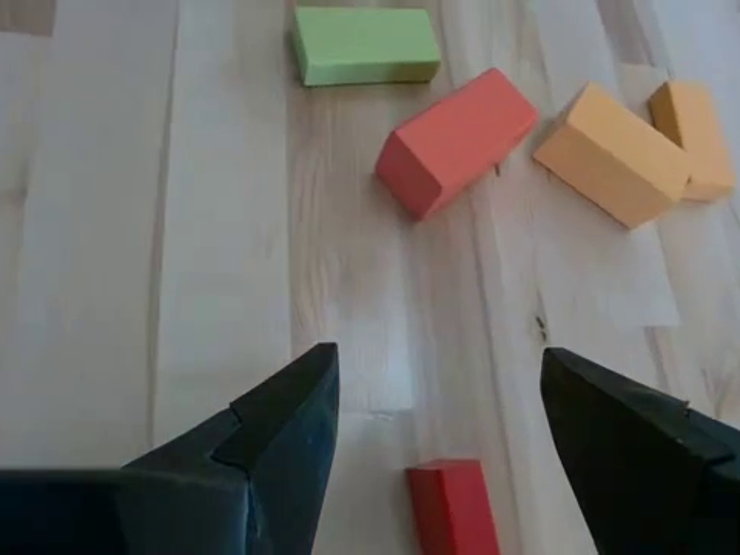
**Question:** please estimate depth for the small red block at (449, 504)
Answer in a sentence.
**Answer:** I'd estimate 5.7in.

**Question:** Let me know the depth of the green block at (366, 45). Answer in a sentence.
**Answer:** It's roughly 8.3in from the lens.

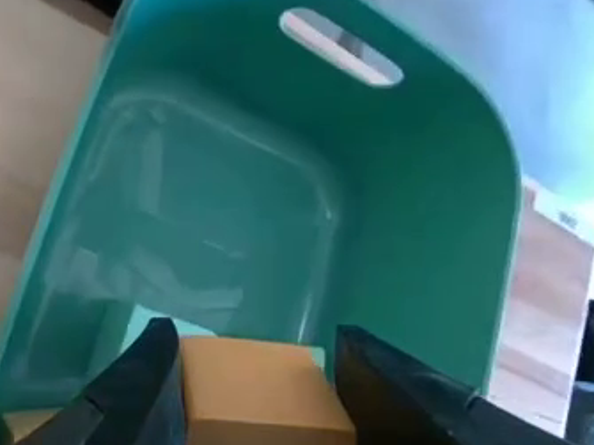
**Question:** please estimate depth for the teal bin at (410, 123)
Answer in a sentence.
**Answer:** I'd estimate 8.6in.

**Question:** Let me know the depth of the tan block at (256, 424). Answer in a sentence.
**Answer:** It's roughly 3.3in from the lens.

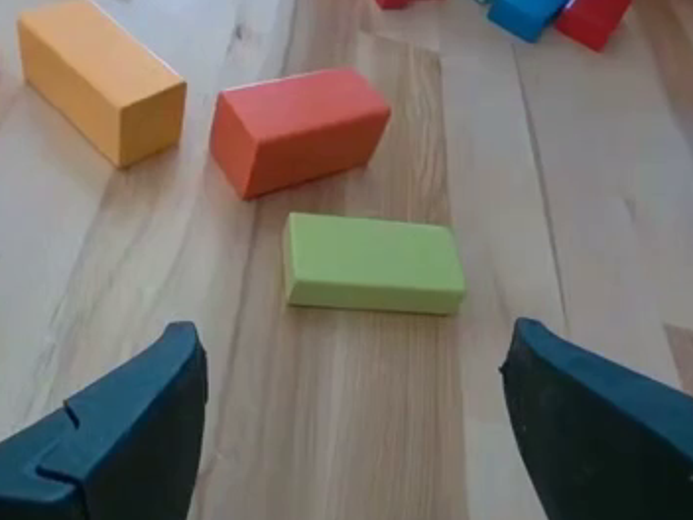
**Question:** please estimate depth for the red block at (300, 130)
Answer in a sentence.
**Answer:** I'd estimate 8.8in.

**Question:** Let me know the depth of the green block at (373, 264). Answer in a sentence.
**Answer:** It's roughly 8.4in from the lens.

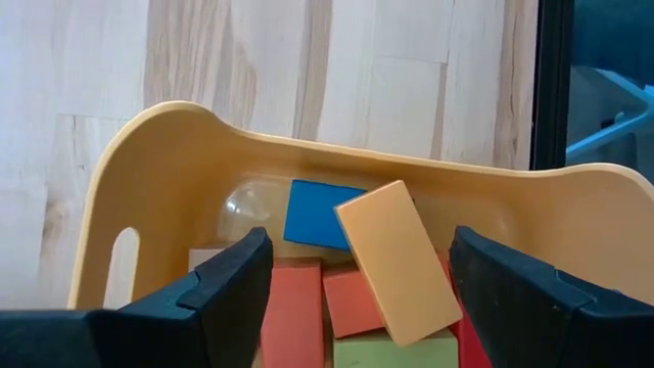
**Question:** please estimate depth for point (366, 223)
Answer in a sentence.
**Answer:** I'd estimate 5.6in.

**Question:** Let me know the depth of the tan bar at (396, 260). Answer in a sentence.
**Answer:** It's roughly 5.5in from the lens.

